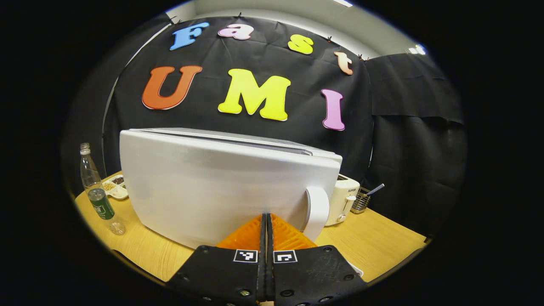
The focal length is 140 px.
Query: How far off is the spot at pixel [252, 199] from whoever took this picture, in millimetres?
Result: 145 mm
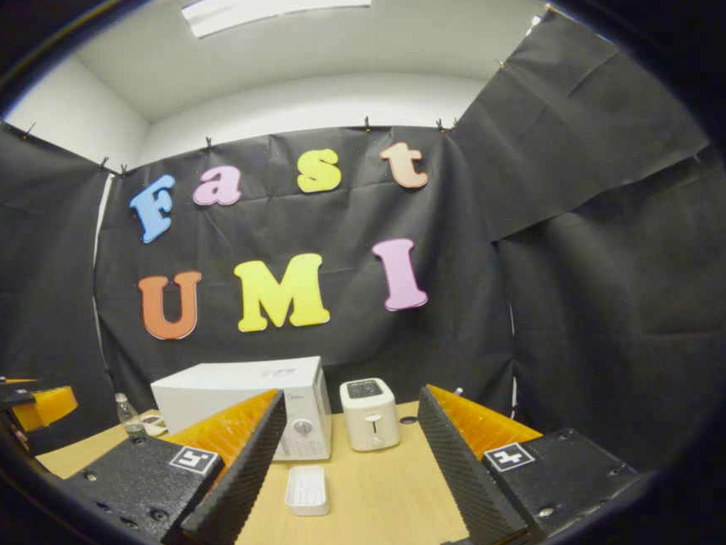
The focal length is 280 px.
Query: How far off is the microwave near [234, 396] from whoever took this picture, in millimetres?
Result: 486 mm
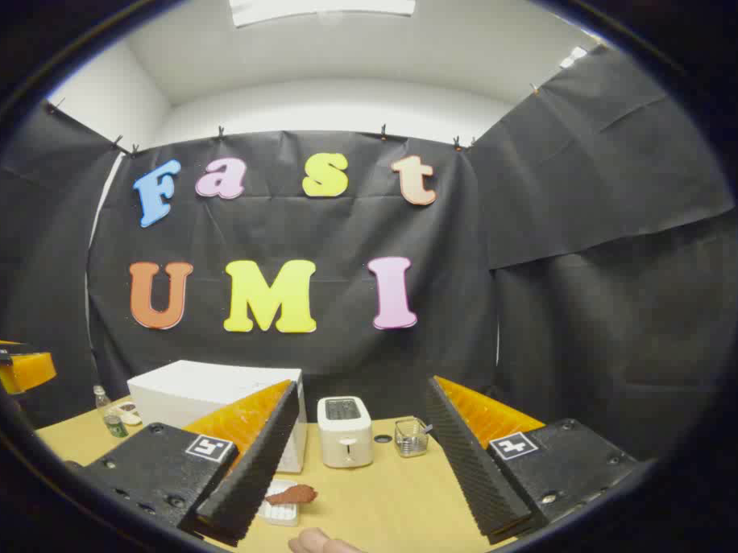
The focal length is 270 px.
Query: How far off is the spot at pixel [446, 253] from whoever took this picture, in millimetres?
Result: 1047 mm
